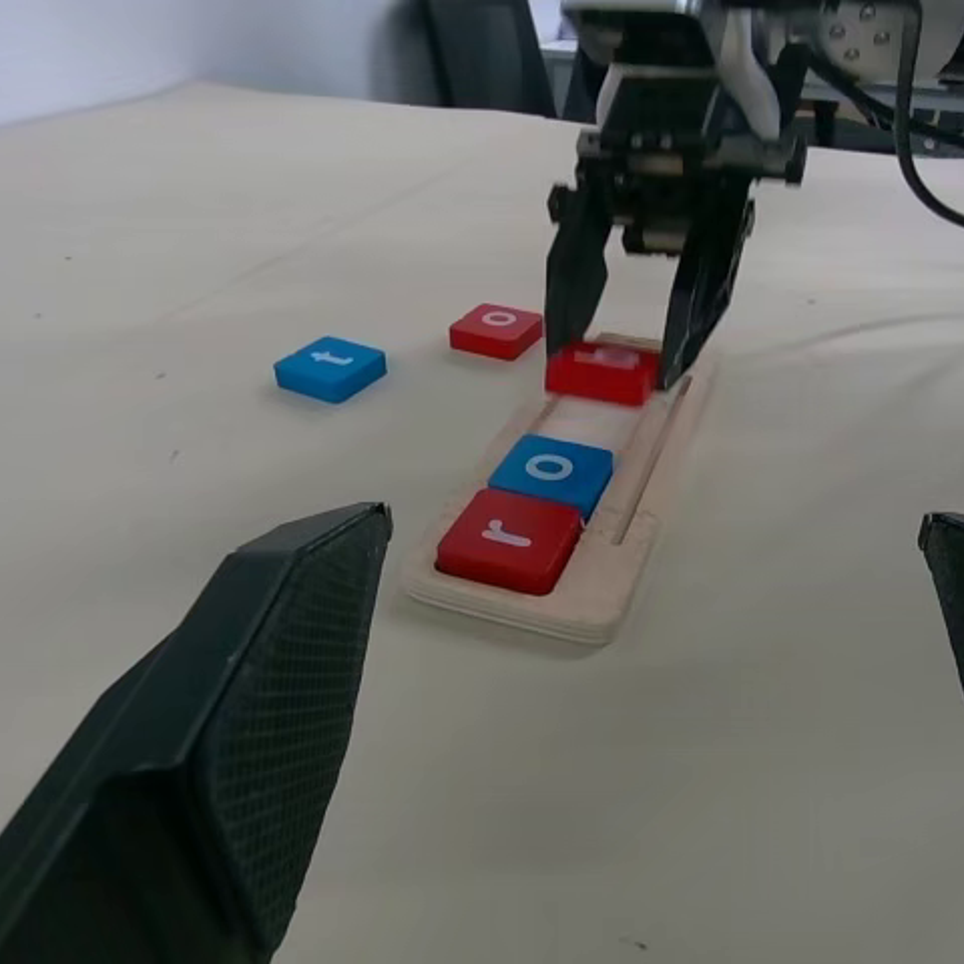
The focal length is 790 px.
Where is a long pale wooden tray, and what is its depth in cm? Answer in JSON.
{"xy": [587, 603], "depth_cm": 21.2}
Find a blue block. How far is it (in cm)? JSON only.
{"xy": [332, 370], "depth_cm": 31.0}
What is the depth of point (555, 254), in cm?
26.6
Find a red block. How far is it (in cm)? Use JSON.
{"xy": [511, 541], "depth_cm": 22.1}
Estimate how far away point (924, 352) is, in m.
0.37
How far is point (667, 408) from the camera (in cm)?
29.3
